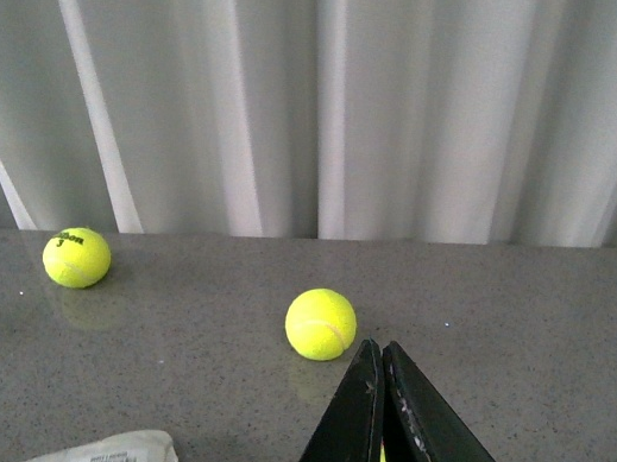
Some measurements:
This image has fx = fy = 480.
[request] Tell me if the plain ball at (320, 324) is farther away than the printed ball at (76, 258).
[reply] no
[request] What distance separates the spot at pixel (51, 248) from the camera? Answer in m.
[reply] approx. 0.540 metres
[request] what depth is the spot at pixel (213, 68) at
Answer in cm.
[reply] approx. 55.9 centimetres
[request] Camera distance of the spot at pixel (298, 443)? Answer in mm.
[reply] approx. 376 millimetres
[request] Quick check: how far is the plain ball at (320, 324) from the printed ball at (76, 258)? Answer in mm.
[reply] approx. 296 millimetres
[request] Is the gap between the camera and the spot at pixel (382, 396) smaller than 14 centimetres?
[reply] yes
